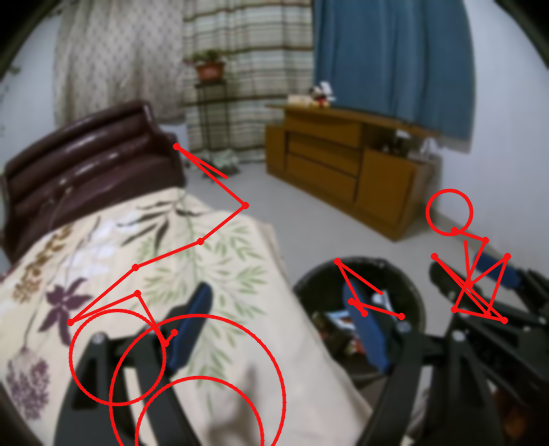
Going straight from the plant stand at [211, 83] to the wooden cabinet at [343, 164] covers 1.389 m.
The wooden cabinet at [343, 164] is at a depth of 1.262 m.
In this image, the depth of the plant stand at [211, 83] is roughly 1.500 m.
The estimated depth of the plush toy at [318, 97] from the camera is 1.337 m.
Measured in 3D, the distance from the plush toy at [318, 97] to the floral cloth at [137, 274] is 1.607 m.
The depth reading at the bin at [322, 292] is 0.402 m.
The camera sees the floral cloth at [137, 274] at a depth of 0.234 m.
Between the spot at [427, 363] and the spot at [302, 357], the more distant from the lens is the spot at [302, 357].
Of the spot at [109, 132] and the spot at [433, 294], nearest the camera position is the spot at [433, 294].
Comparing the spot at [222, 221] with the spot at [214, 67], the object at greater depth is the spot at [214, 67].
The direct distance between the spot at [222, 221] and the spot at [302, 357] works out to 0.236 m.
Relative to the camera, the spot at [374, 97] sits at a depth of 1.289 m.
